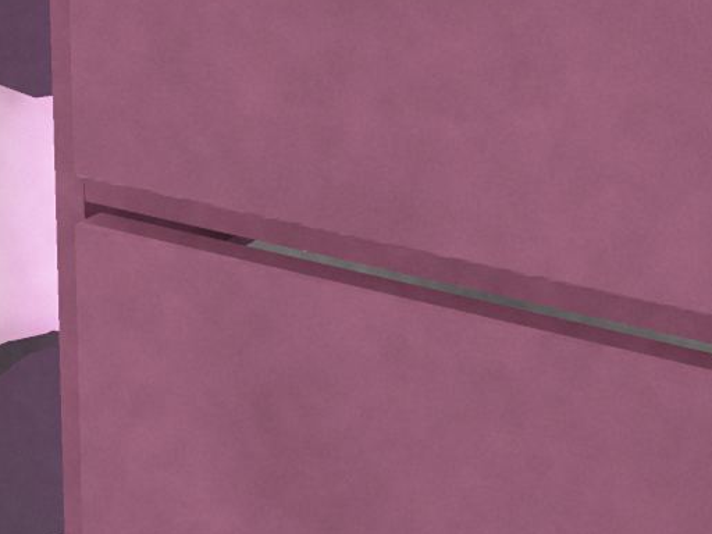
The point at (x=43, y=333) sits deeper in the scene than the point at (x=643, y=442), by 12.2 inches.
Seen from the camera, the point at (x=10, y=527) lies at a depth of 28.8 inches.
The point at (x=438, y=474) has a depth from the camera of 17.9 inches.
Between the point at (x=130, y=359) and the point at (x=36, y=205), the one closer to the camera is the point at (x=130, y=359).
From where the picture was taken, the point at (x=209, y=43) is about 17.7 inches away.
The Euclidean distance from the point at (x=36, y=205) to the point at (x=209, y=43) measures 11.0 inches.
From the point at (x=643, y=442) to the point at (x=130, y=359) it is 6.2 inches.
